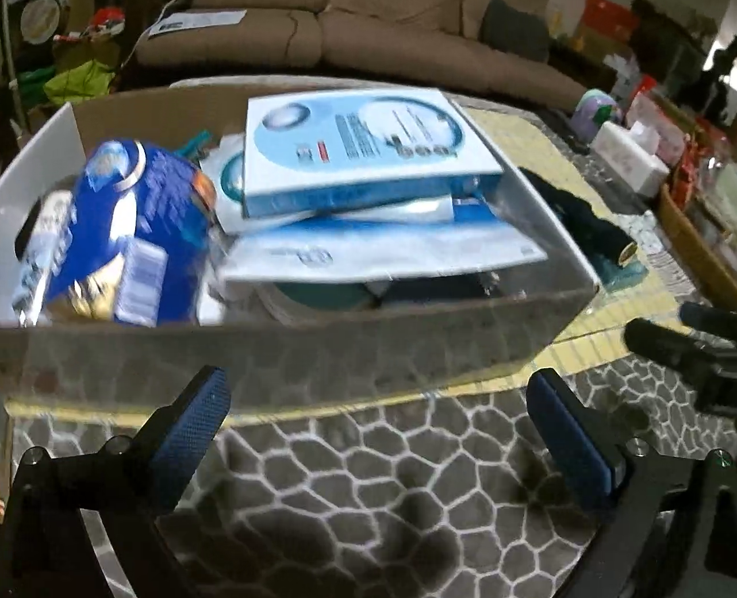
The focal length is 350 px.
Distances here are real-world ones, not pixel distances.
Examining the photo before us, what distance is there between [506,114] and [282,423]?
711mm

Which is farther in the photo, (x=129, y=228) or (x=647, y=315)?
(x=647, y=315)

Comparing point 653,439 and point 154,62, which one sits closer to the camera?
point 653,439

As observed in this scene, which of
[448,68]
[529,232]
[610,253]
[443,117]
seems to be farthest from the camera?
[448,68]

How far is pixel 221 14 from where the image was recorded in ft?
2.76

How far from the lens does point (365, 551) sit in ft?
0.56

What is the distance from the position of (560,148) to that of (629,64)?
1834 mm

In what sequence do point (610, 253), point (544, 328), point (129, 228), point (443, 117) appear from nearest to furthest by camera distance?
point (129, 228), point (544, 328), point (443, 117), point (610, 253)

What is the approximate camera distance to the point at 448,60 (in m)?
0.97

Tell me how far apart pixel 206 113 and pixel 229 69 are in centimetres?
80.9

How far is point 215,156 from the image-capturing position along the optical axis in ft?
0.83

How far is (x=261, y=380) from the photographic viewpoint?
0.549 feet

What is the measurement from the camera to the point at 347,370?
177 mm

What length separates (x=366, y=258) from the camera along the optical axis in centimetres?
18.1

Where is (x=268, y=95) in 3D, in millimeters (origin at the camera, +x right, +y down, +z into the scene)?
(-93, -183, 273)

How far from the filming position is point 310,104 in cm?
26.3

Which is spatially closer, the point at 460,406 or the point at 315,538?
the point at 315,538

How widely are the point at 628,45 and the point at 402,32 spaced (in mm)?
1703

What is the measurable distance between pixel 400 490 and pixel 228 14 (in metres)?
1.36

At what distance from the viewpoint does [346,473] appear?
199 millimetres

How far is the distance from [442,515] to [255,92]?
36.3cm

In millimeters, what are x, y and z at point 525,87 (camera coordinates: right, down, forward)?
(603, -800, 1084)

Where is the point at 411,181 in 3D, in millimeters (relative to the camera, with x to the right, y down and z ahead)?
(29, -78, 226)
